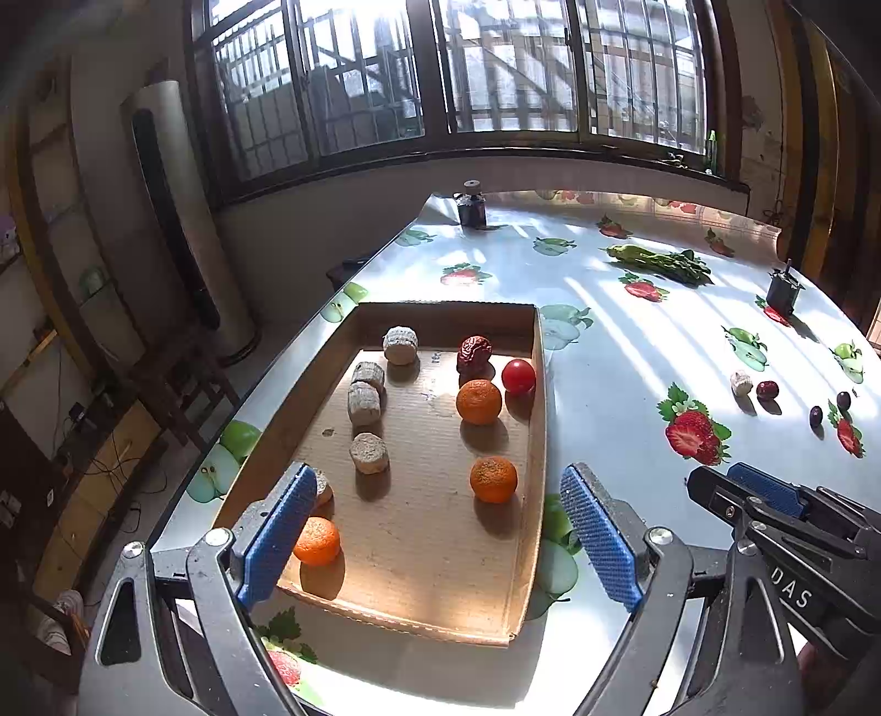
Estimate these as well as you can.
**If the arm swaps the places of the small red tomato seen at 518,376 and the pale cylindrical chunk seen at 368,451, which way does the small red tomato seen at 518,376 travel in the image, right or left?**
left

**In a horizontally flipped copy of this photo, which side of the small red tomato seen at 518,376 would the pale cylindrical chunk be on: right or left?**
right

